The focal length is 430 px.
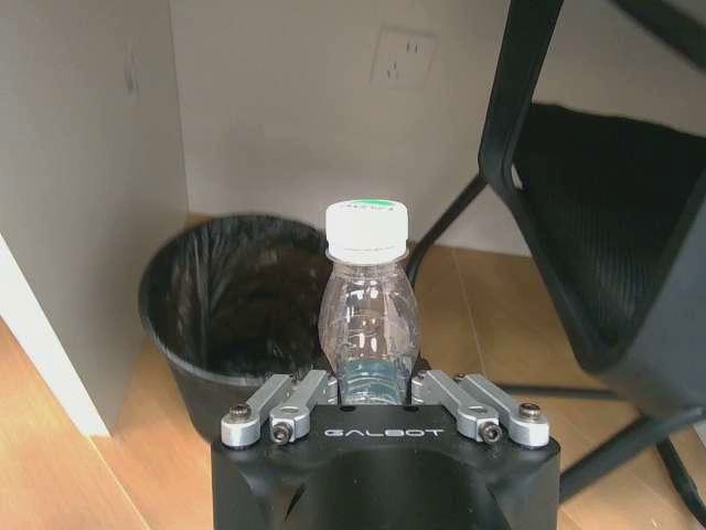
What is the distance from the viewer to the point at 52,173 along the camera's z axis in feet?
1.261

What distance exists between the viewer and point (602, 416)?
79.3cm

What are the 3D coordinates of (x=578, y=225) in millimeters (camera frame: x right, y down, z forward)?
(214, -39, 398)

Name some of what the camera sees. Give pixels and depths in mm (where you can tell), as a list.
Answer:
- clear plastic bottle (366, 311)
- black waste bin (233, 308): 613 mm

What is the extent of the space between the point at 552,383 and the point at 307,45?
747mm

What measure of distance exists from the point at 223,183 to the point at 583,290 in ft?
2.336

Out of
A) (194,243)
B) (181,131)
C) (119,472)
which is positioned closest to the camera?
(194,243)

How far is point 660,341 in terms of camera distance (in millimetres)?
287

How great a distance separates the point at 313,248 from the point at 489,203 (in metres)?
0.521

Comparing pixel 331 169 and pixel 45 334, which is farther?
pixel 331 169

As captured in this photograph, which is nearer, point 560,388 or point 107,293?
point 107,293

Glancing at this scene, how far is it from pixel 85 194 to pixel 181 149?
38.5cm

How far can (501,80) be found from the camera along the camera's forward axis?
0.439 meters

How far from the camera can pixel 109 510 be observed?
550 millimetres

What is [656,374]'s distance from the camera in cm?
29.8

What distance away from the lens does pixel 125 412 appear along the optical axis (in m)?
0.632

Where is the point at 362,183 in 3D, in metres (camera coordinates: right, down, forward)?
(0.030, -0.171, 0.875)

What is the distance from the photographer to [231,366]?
65.9 centimetres
